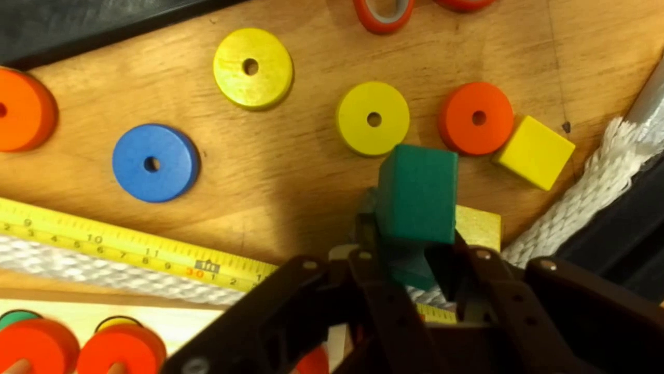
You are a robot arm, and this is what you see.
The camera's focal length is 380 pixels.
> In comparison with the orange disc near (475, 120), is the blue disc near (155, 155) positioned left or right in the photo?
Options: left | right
left
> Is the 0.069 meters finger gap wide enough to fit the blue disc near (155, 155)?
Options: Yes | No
Yes
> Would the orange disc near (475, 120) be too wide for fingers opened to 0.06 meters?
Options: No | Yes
No
